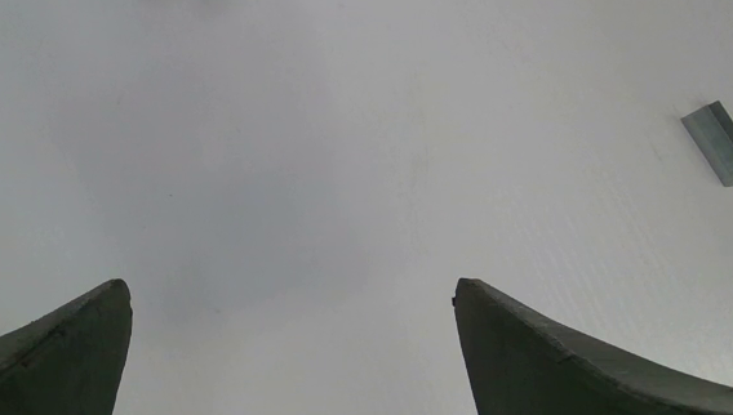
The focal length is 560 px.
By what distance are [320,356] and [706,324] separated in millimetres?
162

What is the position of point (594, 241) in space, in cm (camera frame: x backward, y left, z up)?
(-25.1, -9.6, -1.5)

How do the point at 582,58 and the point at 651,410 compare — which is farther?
the point at 582,58

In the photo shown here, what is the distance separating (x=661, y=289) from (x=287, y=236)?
0.161m

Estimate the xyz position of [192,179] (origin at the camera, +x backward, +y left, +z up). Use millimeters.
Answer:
(-256, 82, 13)

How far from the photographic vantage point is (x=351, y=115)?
0.258m

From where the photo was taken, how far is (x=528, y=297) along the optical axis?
24.8 cm

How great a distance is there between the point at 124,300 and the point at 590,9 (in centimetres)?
23.1

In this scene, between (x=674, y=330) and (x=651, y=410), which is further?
(x=674, y=330)

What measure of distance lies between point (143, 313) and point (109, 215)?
0.050 m

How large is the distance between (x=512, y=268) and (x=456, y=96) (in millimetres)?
81

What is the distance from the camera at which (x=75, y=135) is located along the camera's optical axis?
25.9 cm

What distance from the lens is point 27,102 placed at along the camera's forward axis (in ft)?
0.857

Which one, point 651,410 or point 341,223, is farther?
point 341,223

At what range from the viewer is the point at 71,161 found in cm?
25.8

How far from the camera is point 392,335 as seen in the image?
0.811 feet

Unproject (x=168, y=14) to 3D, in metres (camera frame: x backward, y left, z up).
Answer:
(-0.265, 0.097, 0.094)

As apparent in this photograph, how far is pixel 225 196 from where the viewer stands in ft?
0.836

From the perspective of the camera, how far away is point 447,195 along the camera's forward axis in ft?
0.833

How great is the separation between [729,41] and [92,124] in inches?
11.38

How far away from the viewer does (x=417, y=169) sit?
25.5 centimetres
